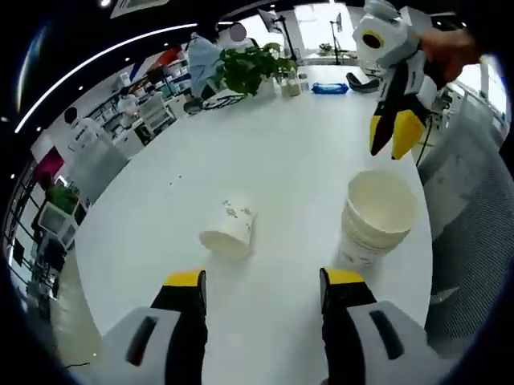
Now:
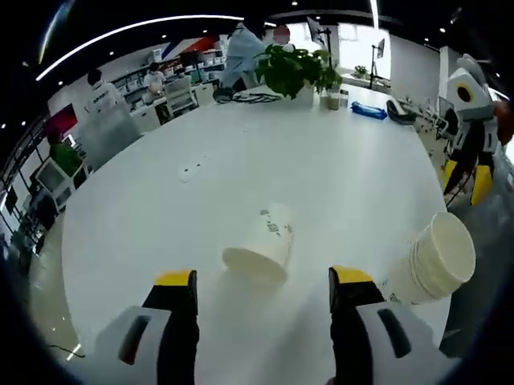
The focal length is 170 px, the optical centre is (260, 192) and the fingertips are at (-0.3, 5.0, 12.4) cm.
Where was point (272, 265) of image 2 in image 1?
[234, 241]
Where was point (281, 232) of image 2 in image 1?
[238, 214]
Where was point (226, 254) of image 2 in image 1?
[202, 237]
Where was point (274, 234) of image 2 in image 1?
[232, 217]
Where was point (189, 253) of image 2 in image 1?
[185, 253]
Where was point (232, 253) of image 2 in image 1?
[205, 235]
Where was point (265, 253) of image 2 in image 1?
[226, 232]
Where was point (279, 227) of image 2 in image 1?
[236, 211]
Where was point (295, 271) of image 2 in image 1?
[261, 248]
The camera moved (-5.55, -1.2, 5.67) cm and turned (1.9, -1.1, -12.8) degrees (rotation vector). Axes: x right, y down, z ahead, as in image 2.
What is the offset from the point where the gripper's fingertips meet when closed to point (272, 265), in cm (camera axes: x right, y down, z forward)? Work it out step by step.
Same point in image 1: (234, 241)
Lens distortion: small
With the camera's turn undone = (234, 241) rotated by (-1.9, 1.1, 12.8) degrees = (226, 240)
Parallax in x = 226 - 272 = -46 px
Pixels from centre = 226 - 260 = -34 px
Depth = (focal length * move right - pixels from centre * move ahead) / parallax = (170 * (-5.55) - (-34) * 5.67) / (-46) = (-943.5 - (-192.78)) / (-46) = -750.72 / (-46) = 16.3 cm
Right of the camera: about 1.2 cm
Down from the camera: about 7.6 cm
From the fingertips = (right, down, depth) - fingertips = (1.2, 7.6, 16.3) - (-0.3, 5.0, 12.4) = (1.5, 2.6, 3.9) cm
Would the fingertips close on that exact spot? no
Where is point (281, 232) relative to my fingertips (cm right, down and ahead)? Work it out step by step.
Same point in image 1: (238, 214)
Lens distortion: small
With the camera's turn undone = (238, 214) rotated by (-1.9, 1.1, 12.8) degrees = (236, 215)
Parallax in x = 236 - 281 = -45 px
Pixels from centre = 236 - 260 = -24 px
Depth = (focal length * move right - pixels from centre * move ahead) / parallax = (170 * (-5.55) - (-24) * 5.67) / (-45) = (-943.5 - (-136.08)) / (-45) = -807.42 / (-45) = 17.9 cm
Right of the camera = (x - centre x) * depth / focal length = (281 - 260) * 17.9 / 170 = 2.2 cm
Down from the camera = (y - centre y) * depth / focal length = (232 - 192) * 17.9 / 170 = 4.2 cm
From the fingertips = (right, down, depth) - fingertips = (2.2, 4.2, 17.9) - (-0.3, 5.0, 12.4) = (2.5, -0.8, 5.5) cm
Would the fingertips close on that exact spot? no
